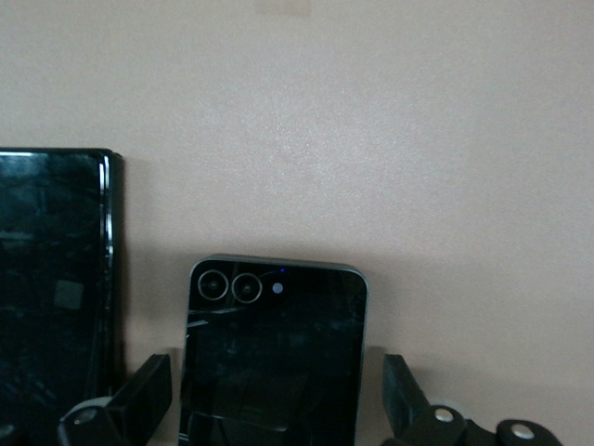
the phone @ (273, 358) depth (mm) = 138
